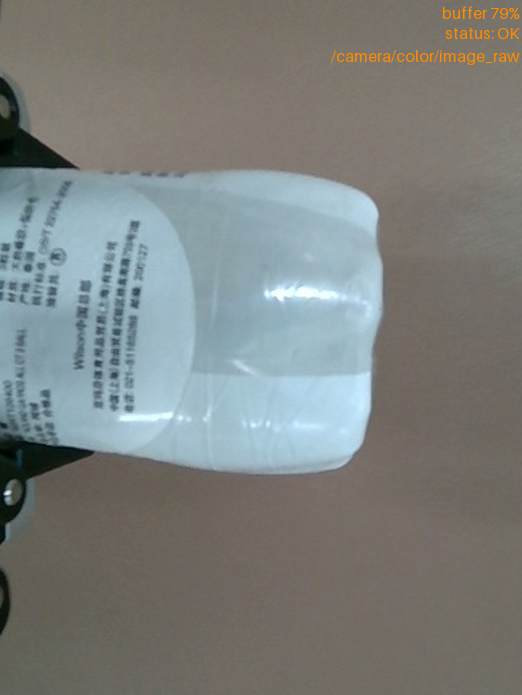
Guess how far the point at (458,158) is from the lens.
10.0 inches
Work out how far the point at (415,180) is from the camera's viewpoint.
10.2 inches
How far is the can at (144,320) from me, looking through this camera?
4.2 inches
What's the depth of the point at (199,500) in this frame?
11.5 inches
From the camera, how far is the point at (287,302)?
4.2 inches
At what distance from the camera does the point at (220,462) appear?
4.8 inches
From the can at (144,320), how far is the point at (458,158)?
7.9 inches
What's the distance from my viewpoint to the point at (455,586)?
10.6 inches
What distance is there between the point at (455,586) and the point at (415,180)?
7.6 inches
